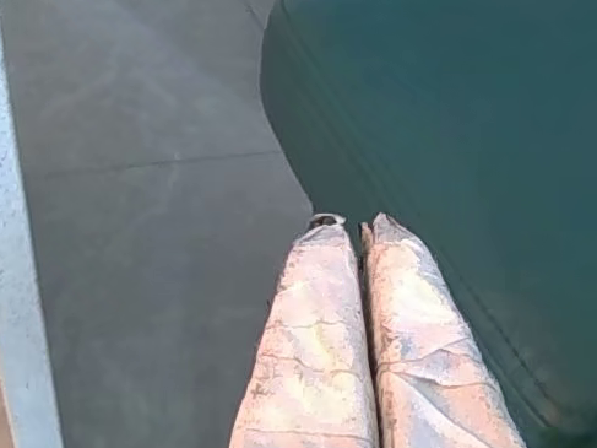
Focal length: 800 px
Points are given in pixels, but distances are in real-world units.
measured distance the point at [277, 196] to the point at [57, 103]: 0.42 meters
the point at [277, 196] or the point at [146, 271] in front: The point at [146, 271]
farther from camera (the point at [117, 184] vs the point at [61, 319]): The point at [117, 184]
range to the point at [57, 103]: 1.35 meters
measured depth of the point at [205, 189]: 1.25 meters
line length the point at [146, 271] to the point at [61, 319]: 0.14 meters
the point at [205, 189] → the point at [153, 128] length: 0.18 meters
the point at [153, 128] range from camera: 1.35 meters
